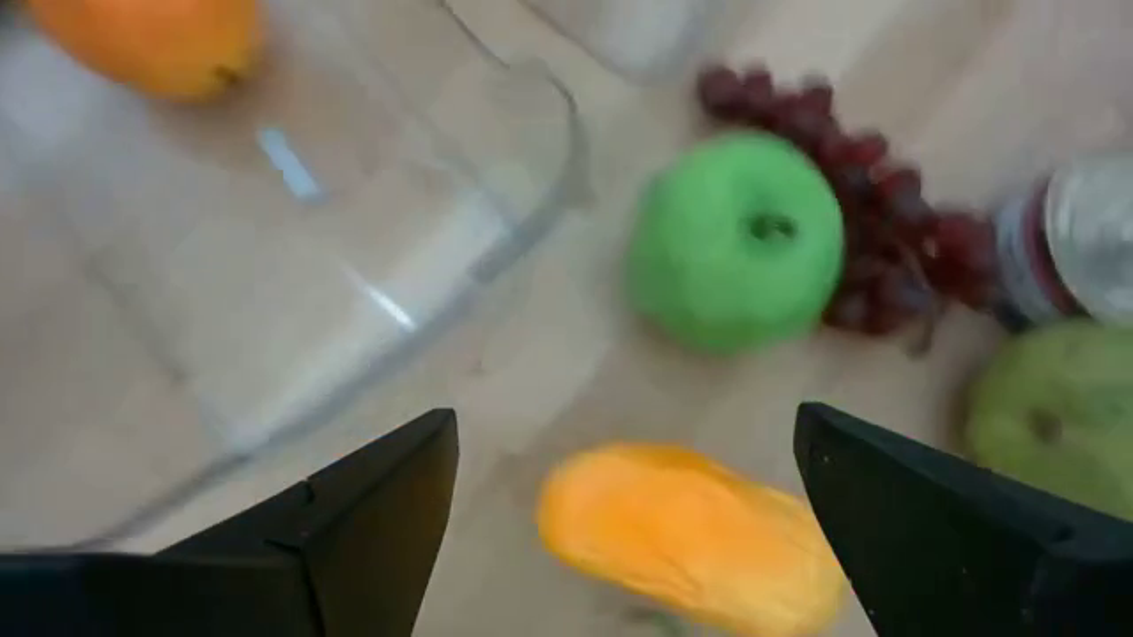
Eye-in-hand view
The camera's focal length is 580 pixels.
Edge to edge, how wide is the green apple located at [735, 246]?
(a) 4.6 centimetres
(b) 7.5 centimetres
b

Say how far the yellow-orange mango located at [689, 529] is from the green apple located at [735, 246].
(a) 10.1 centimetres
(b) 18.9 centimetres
a

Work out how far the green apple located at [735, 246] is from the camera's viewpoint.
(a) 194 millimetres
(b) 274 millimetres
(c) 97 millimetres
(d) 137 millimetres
a

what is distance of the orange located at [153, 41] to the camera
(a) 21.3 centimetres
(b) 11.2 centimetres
a

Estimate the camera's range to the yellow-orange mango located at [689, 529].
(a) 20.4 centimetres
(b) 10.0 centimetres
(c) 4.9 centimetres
a

